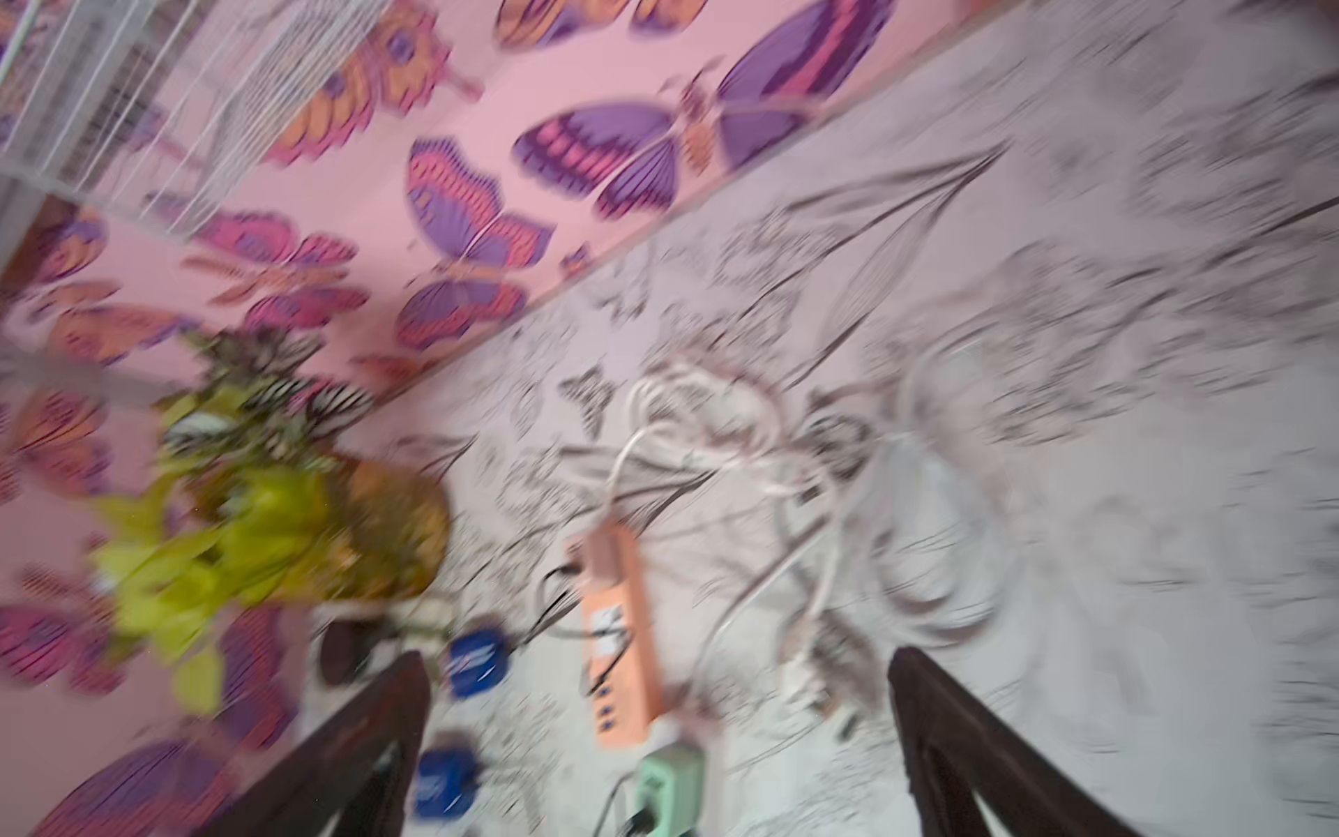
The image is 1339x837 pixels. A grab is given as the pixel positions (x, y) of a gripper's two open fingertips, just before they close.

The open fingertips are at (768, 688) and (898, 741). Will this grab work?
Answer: No

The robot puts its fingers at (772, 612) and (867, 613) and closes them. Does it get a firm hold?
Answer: Yes

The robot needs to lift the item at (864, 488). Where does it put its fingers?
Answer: [[804, 580], [856, 586]]

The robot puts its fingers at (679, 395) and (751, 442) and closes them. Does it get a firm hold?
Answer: No

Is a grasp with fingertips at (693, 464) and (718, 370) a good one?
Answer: Yes

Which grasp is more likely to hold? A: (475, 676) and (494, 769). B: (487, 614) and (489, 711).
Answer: B

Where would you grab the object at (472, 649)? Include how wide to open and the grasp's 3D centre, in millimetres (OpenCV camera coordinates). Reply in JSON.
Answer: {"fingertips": [[483, 620], [488, 706]], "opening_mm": 76, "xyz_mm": [-176, 241, 482]}

